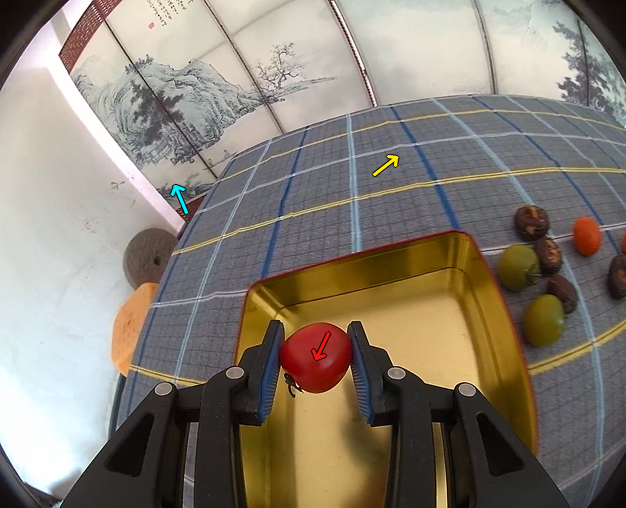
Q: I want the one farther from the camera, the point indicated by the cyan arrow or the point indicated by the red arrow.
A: point indicated by the cyan arrow
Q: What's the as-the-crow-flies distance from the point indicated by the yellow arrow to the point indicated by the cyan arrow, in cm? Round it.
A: 148
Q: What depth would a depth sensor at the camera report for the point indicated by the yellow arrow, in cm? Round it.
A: 30
